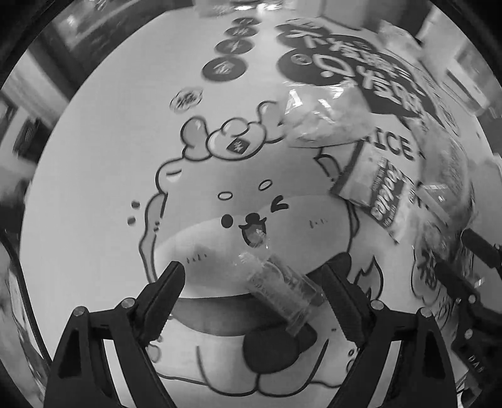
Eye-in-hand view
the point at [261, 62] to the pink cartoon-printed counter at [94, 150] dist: 23 cm
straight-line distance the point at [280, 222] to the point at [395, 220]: 10 cm
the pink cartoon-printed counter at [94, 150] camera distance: 16 cm
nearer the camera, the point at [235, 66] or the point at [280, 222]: The point at [280, 222]
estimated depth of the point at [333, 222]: 14 cm
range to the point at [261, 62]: 19 cm
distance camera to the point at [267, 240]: 14 cm
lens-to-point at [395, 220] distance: 13 cm
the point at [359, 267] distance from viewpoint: 14 cm
